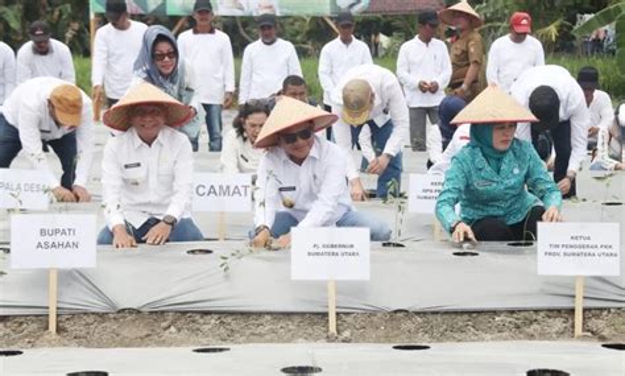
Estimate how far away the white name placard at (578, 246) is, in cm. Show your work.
Edges: (536, 249), (620, 249)
True size ≈ 30.8 cm
Apparent size = 620 − 536 = 84 px
Focal length ≈ 1160 px
Depth = focal length × true size / apparent size = 1160 × 30.8 / 84 = 425.3 cm
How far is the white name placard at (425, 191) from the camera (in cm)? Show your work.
Edges: (425, 173), (425, 213)
True size ≈ 18.6 cm
Apparent size = 213 − 173 = 40 px
Depth = focal length × true size / apparent size = 1160 × 18.6 / 40 = 539.4 cm
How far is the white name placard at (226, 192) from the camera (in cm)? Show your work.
Edges: (192, 191), (252, 193)
True size ≈ 27.6 cm
Apparent size = √((252 − 192)² + (193 − 191)²) = 60 px
Depth = focal length × true size / apparent size = 1160 × 27.6 / 60 = 533.6 cm
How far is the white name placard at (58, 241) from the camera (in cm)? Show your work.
Edges: (9, 241), (96, 241)
True size ≈ 31.8 cm
Apparent size = 96 − 9 = 87 px
Depth = focal length × true size / apparent size = 1160 × 31.8 / 87 = 424.0 cm
